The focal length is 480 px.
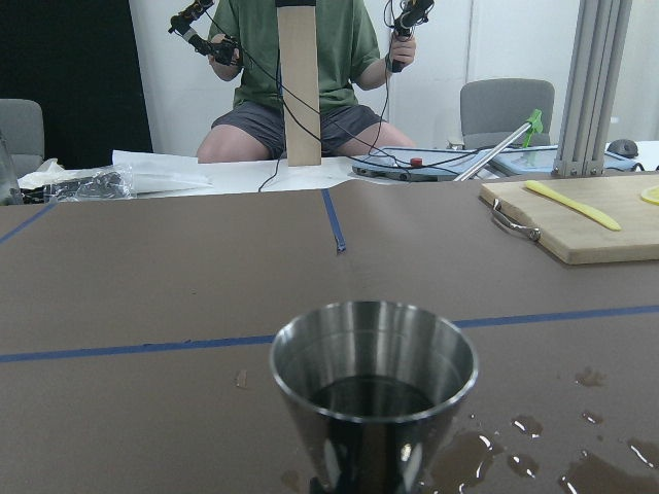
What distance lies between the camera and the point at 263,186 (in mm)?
1139

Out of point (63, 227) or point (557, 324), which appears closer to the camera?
point (557, 324)

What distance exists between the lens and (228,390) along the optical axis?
1.030 ft

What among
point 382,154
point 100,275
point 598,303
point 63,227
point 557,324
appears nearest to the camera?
point 557,324

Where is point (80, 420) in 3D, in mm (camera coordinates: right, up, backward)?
(-153, -105, -293)

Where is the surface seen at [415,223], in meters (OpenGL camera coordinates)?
(0.104, 0.032, -0.585)

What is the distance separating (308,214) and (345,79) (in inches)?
46.96

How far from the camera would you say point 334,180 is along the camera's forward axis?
1165mm

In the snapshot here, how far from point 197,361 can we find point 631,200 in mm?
544

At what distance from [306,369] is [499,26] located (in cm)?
269.6

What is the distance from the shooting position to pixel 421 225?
22.72 inches

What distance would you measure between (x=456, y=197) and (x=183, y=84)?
6.622 feet

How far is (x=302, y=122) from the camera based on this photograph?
1271mm

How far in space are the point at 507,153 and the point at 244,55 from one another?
3.076 ft

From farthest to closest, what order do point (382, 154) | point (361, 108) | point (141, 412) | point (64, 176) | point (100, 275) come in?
point (361, 108), point (382, 154), point (64, 176), point (100, 275), point (141, 412)

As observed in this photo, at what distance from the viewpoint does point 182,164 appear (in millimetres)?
1167

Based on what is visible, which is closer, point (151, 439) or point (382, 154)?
point (151, 439)

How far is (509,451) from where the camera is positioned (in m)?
0.26

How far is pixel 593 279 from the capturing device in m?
0.44

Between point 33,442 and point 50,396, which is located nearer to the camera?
point 33,442

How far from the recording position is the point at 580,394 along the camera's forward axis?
29.8 cm

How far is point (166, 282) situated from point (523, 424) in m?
0.34

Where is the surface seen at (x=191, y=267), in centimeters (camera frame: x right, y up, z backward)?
(-14.3, -1.8, -49.2)
